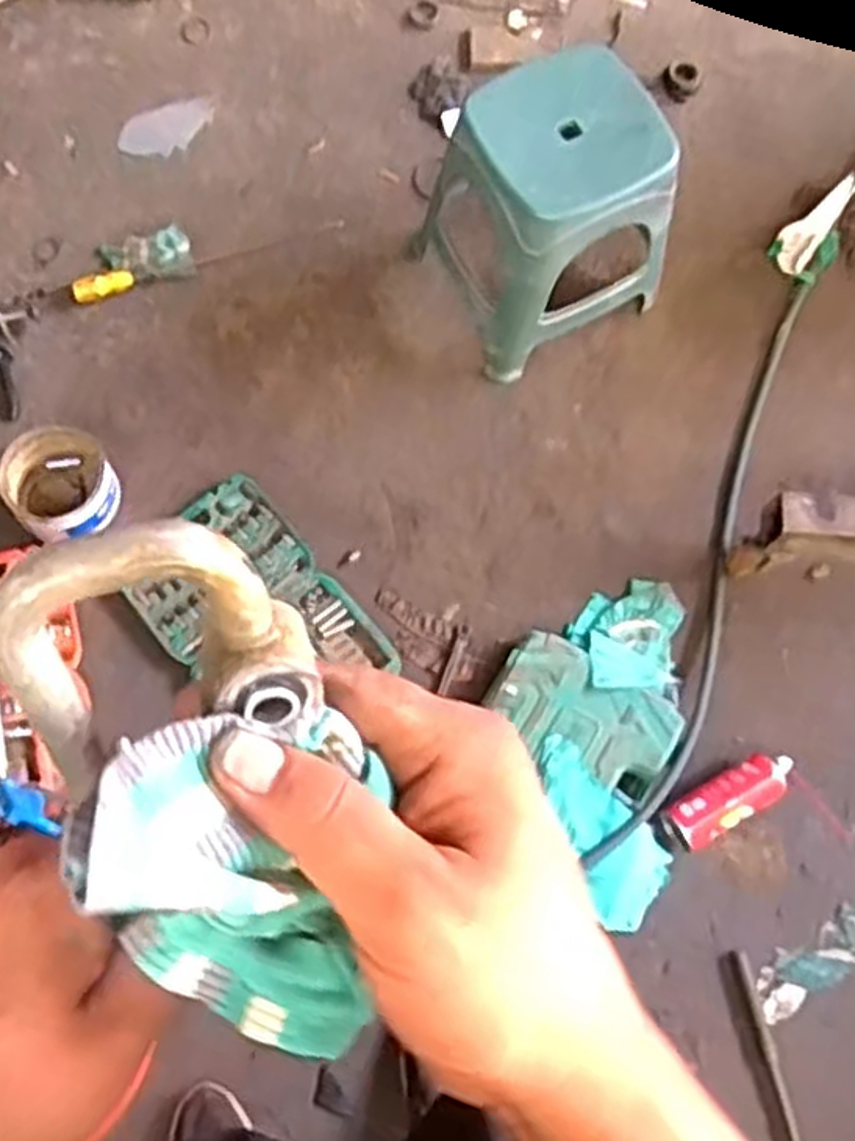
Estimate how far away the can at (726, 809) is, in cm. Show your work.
Endpoints: (666, 839), (791, 758)
Actual size ≈ 20.3 cm
Size in the image = √((791 − 666)² + (839 − 758)²) = 149 px
Focal length ≈ 1040 px
Distance from the camera = focal length × actual size ÷ size in the image = 1040 × 20.3 ÷ 149 = 141.7 cm
